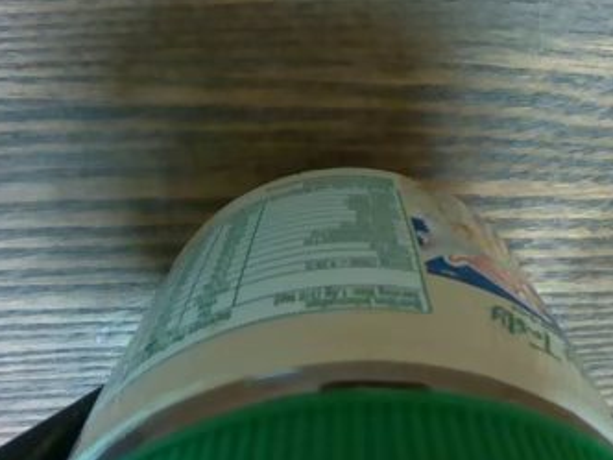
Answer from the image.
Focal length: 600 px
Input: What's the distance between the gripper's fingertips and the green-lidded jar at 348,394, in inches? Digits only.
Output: 2
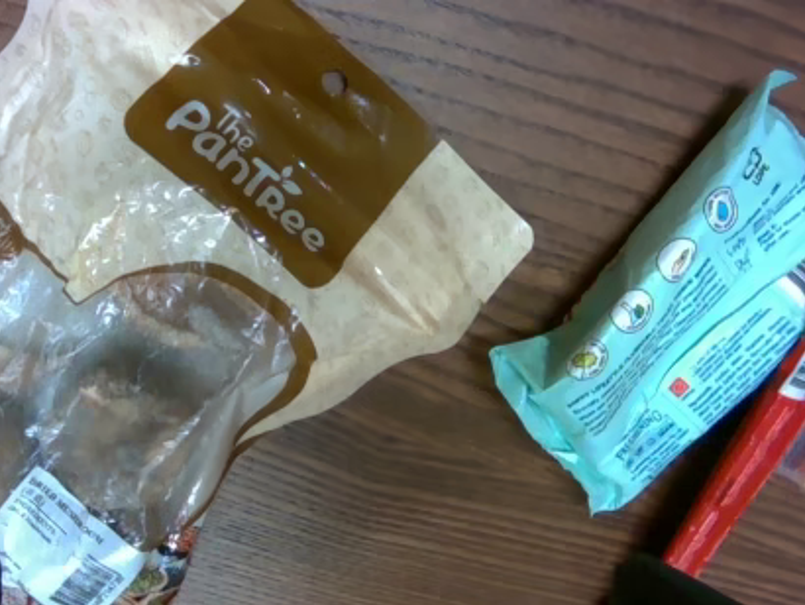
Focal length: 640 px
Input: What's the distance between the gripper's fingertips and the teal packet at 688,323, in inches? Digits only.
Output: 6
